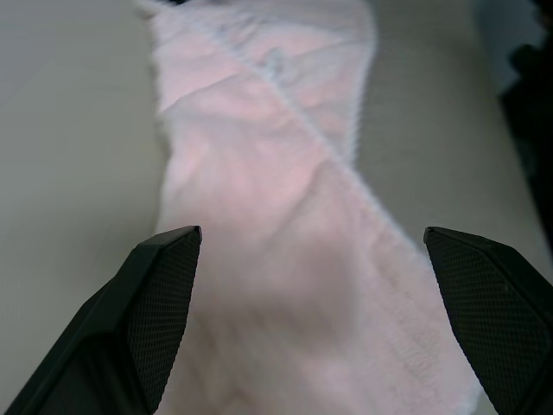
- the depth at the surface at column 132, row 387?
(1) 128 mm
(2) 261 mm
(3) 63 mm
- (3)
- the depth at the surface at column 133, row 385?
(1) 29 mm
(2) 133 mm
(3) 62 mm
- (3)
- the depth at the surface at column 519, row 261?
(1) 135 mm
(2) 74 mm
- (2)
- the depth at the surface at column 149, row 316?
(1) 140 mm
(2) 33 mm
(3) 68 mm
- (3)
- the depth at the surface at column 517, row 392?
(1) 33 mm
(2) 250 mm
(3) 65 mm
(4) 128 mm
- (3)
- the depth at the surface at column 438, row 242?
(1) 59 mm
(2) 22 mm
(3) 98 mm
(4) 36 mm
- (3)
